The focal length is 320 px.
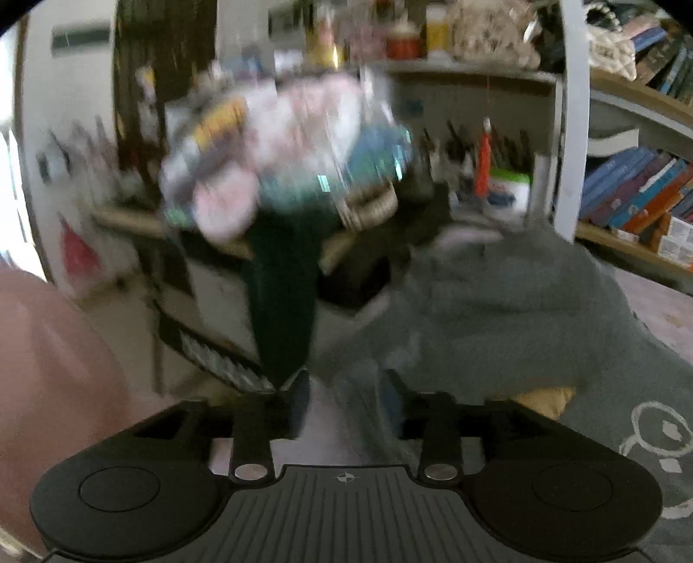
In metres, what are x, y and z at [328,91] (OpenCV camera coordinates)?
(-0.027, -0.280, 0.373)

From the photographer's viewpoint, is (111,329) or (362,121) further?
(111,329)

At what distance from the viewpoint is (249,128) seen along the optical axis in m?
0.371

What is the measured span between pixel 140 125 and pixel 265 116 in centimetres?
166.7

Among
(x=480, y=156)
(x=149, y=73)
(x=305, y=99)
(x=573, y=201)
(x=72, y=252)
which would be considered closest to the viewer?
(x=305, y=99)

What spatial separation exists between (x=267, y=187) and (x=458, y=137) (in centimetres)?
50.8

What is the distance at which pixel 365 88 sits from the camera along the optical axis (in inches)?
22.42

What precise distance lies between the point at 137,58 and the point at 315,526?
2.183 m

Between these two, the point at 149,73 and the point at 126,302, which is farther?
the point at 126,302

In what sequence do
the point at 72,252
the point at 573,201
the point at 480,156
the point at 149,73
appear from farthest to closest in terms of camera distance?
the point at 72,252, the point at 149,73, the point at 480,156, the point at 573,201

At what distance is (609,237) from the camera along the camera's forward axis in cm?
42.9

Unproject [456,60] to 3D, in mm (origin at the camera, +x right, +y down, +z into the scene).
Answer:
(199, -436, 449)

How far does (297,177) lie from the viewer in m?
0.354

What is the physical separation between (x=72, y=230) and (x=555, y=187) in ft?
7.764

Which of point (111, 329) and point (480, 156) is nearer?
point (480, 156)

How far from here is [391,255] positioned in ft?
1.247

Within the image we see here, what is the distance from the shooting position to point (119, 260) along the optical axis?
1.812 metres

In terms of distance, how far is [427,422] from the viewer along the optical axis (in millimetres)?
81

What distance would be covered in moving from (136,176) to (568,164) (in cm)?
210.8

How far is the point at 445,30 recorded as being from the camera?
0.424 meters

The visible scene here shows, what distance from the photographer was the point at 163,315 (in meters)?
0.975

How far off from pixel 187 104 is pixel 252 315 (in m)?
0.947

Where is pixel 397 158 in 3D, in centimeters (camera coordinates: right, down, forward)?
(6.3, -17.9, 38.1)
